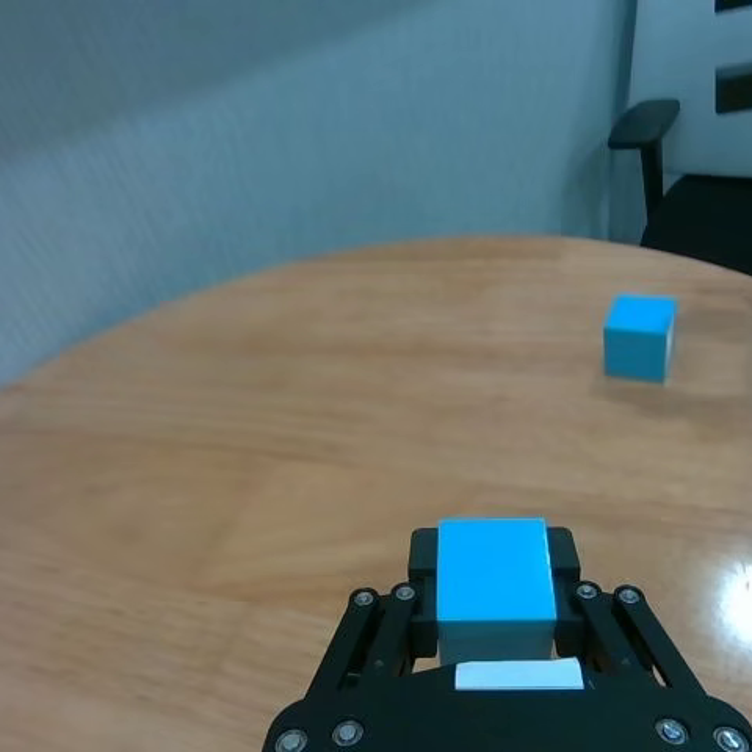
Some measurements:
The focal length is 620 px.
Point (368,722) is 4.1 in above the tabletop.
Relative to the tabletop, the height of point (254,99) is 3.6 in.
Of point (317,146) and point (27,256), point (317,146) is lower.
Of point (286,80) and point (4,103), point (4,103) is higher.
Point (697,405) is 0.0 in above the tabletop.
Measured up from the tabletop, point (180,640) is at 0.0 in.
